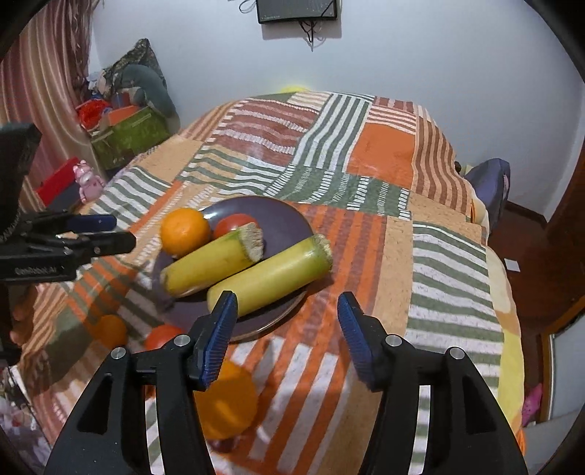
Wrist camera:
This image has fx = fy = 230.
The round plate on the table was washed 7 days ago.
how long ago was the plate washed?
7 days ago

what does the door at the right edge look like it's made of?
It looks like wood, dark brown.

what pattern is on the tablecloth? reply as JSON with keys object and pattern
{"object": "tablecloth", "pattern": "patchwork of stripes"}

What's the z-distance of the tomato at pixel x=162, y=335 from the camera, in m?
~0.153m.

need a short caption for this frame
Toy produce on a cloth-covered table

